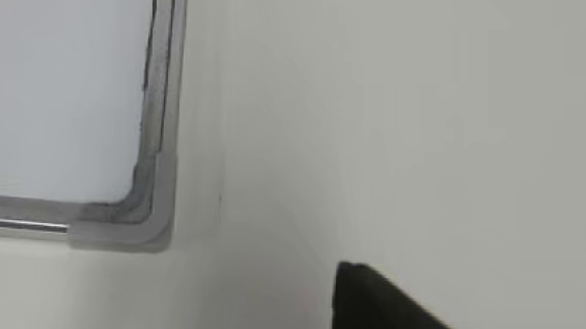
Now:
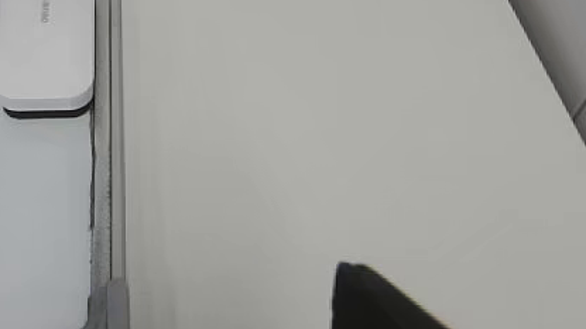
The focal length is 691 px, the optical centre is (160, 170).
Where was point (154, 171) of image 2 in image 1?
[218, 32]
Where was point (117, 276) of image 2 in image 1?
[167, 147]
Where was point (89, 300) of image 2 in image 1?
[136, 168]
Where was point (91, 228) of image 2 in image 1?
[144, 88]
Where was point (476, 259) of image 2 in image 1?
[558, 170]
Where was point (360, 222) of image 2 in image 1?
[438, 115]
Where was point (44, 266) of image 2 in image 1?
[91, 126]
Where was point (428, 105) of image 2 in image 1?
out of view
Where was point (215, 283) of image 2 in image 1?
[269, 164]
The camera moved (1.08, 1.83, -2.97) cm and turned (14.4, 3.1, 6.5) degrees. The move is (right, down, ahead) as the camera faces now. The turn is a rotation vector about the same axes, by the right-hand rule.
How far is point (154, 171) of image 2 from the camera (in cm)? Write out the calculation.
In image 1: (218, 32)
Lens distortion: small
With the camera's turn undone = (218, 32) rotated by (-14.4, -3.1, -6.5) degrees = (174, 204)
Disparity in y = 204 - 171 = 33 px
Pixels from centre = 204 - 170 = 34 px
Depth = (focal length · move down - pixels from centre · move ahead) / disparity = (691 · 1.83 - 34 · (-2.97)) / 33 = (1264.53 - (-100.98)) / 33 = 1365.51 / 33 = 41.4 cm
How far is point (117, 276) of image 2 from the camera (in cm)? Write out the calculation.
In image 1: (167, 147)
Lens distortion: small
With the camera's turn undone = (167, 147) rotated by (-14.4, -3.1, -6.5) degrees = (137, 324)
Disparity in y = 324 - 276 = 48 px
Pixels from centre = 324 - 170 = 154 px
Depth = (focal length · move down - pixels from centre · move ahead) / disparity = (691 · 1.83 - 154 · (-2.97)) / 48 = (1264.53 - (-457.38)) / 48 = 1721.91 / 48 = 35.9 cm
